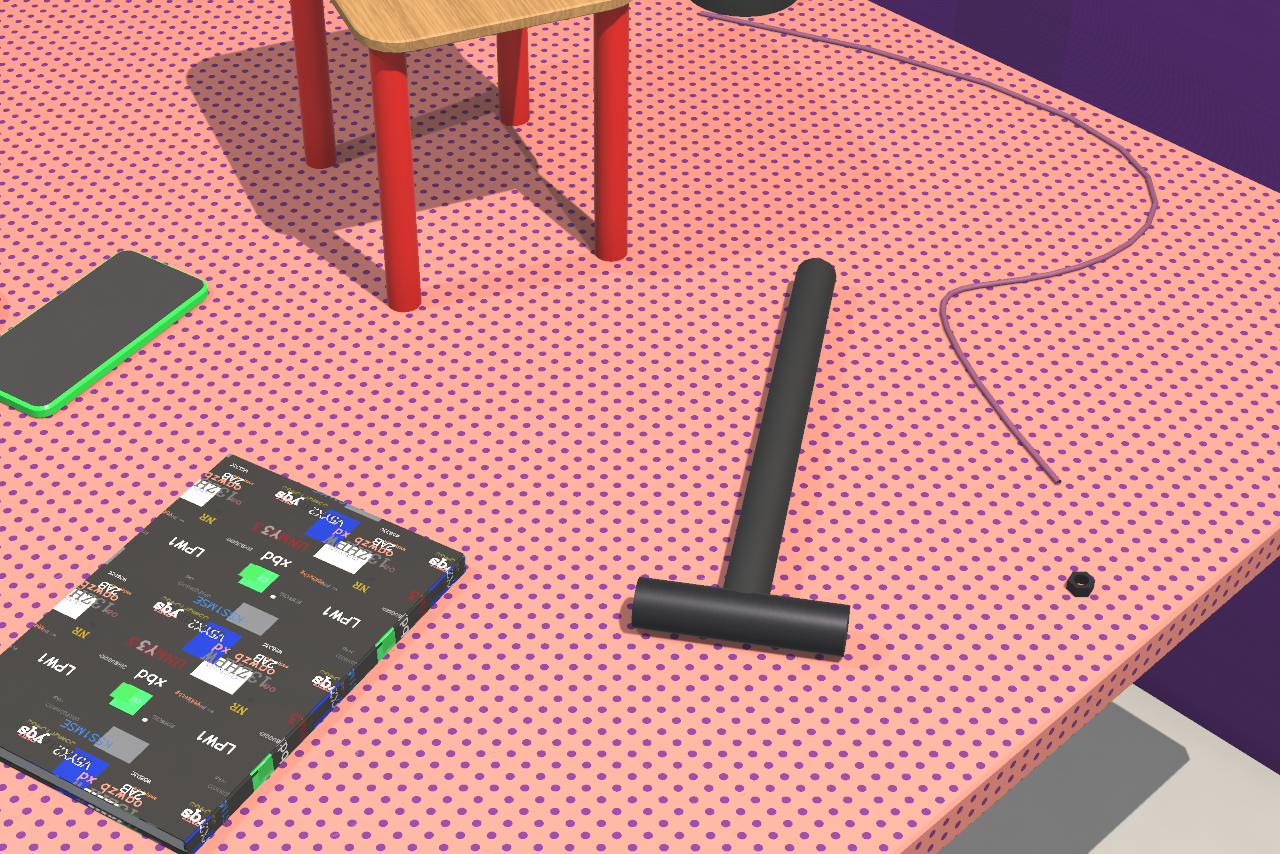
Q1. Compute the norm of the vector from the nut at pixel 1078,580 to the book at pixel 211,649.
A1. 0.46 m

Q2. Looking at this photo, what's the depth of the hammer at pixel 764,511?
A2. 1.27 m

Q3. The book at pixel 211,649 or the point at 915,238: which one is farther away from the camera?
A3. the point at 915,238

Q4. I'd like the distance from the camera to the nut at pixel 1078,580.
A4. 1.26 m

